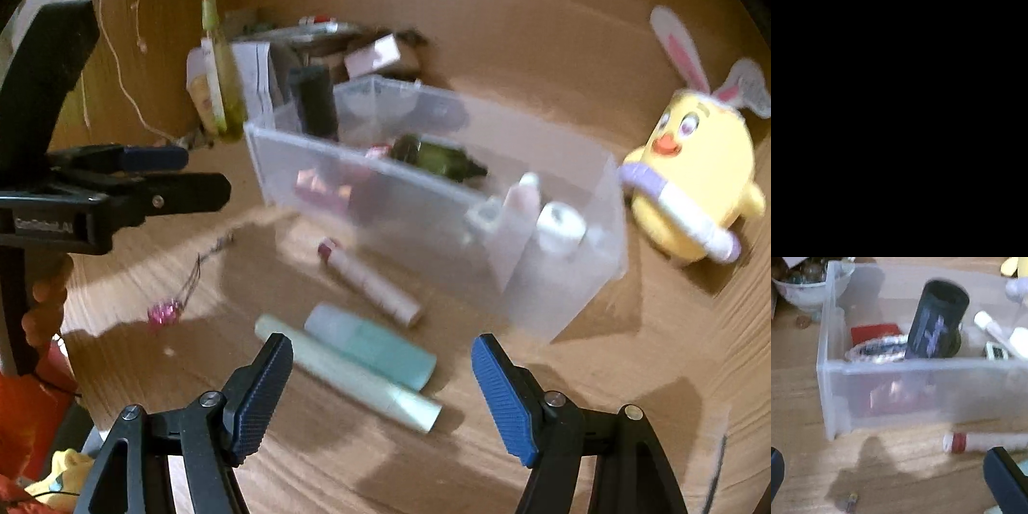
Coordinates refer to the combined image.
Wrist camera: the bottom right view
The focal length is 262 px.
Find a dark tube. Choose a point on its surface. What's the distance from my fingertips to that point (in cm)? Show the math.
Where the fingertips would meet: at (883, 445), depth ≈ 13.1 cm
Dark tube: at (937, 326), depth ≈ 13.5 cm
Forward = object depth - fingertip depth = 13.5 - 13.1 = 0.4 cm
Right of the fingertips ≈ 2.9 cm
Down from the fingertips ≈ -6.2 cm
Distance = sqrt(forward^2 + right^2 + down^2) = sqrt(0.4^2 + 2.9^2 + (-6.2)^2) = 6.9 cm
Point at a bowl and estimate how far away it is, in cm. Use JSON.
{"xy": [812, 290], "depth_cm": 27.1}
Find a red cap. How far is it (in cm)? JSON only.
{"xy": [959, 443], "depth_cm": 18.8}
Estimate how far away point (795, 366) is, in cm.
24.9
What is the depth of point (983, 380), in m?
0.17
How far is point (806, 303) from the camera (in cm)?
28.9
